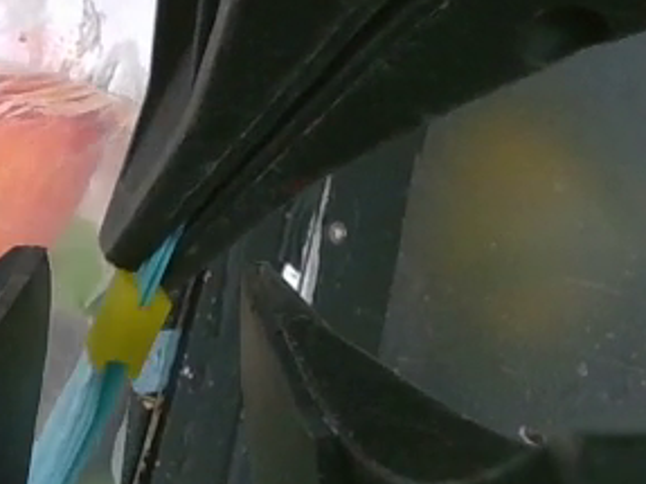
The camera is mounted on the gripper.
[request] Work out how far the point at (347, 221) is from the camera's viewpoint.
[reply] The point at (347, 221) sits 53.7 cm from the camera.
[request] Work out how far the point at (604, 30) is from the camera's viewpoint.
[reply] The point at (604, 30) sits 9.5 cm from the camera.
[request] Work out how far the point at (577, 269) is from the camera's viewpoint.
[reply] The point at (577, 269) sits 65.0 cm from the camera.
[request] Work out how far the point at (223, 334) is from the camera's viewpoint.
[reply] The point at (223, 334) sits 48.6 cm from the camera.
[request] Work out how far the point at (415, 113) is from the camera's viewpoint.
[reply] The point at (415, 113) sits 10.8 cm from the camera.
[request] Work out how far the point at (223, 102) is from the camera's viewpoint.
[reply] The point at (223, 102) sits 10.8 cm from the camera.
